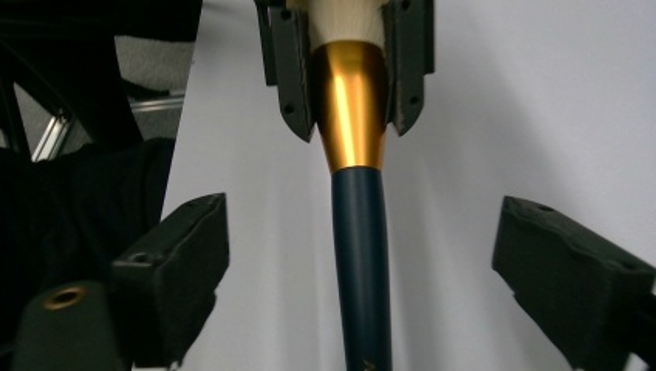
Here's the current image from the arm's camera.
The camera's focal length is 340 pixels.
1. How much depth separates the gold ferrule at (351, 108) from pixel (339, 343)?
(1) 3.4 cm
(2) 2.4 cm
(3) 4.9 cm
3
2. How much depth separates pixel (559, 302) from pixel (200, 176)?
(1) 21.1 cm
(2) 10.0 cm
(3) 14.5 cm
3
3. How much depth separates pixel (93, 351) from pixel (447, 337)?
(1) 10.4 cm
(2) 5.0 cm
1
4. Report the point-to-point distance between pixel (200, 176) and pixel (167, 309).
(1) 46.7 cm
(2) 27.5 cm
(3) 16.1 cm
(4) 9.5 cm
3
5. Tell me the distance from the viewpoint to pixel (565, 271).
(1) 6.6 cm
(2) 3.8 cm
1
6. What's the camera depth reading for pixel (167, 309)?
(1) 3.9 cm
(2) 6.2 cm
2
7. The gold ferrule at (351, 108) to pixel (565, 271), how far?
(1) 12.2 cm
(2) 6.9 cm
2
